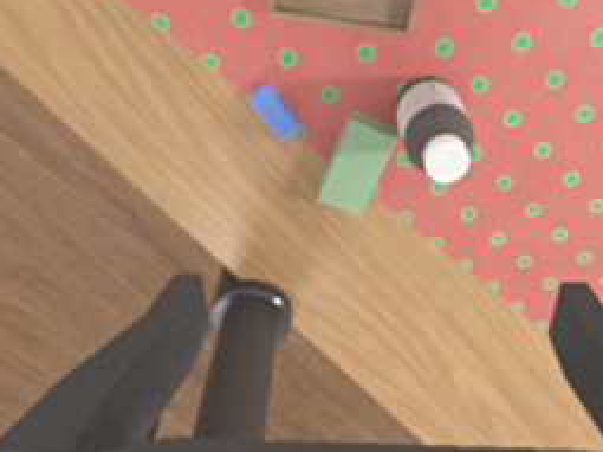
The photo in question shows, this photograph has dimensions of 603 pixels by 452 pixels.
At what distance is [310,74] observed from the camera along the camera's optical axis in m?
0.459

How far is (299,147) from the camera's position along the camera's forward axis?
49.4 cm

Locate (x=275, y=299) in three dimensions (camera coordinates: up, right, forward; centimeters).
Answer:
(-7.7, -2.5, 56.5)

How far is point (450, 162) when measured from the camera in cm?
37.4

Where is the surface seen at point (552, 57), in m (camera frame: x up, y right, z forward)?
(0.138, 0.207, 0.438)

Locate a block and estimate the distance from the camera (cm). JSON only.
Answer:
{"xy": [275, 112], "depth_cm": 46.6}

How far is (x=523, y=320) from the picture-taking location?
1.933 feet

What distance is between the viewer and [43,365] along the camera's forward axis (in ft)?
6.402

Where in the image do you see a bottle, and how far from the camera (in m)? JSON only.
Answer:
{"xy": [433, 128], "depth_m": 0.383}

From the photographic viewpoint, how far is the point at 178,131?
494 millimetres

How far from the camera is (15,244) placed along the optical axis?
167.8 cm

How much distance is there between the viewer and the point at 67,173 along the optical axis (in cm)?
154.3
